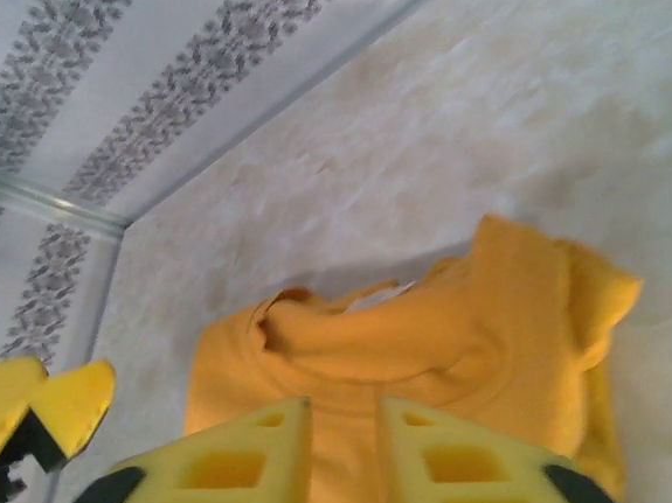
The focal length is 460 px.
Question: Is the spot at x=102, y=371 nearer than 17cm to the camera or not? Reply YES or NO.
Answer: NO

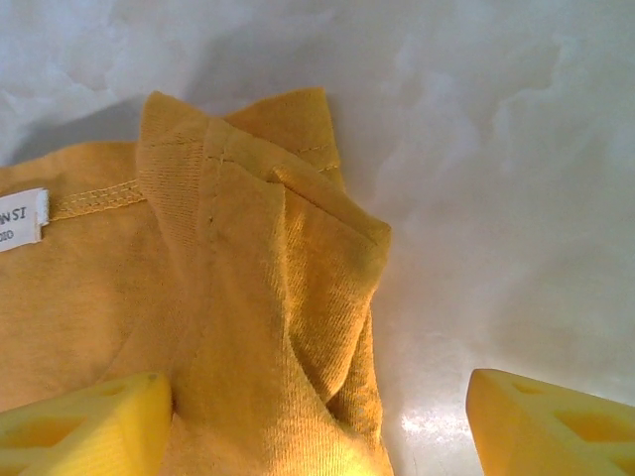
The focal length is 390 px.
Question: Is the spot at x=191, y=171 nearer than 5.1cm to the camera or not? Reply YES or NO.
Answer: NO

